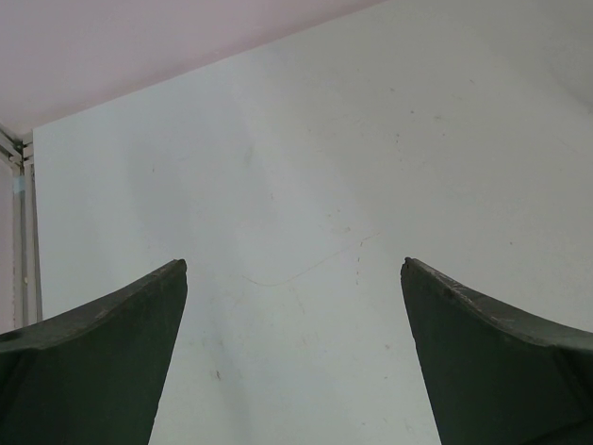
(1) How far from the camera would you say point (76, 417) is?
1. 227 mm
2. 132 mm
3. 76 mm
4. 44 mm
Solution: 3
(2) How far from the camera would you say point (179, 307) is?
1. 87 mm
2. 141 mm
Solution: 2
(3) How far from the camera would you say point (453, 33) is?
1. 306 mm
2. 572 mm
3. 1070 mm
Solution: 2
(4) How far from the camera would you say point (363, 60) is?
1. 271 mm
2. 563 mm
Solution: 2
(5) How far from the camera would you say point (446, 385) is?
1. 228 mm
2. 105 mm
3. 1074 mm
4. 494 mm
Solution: 2
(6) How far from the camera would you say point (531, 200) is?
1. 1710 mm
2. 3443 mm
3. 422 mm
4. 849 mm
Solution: 3
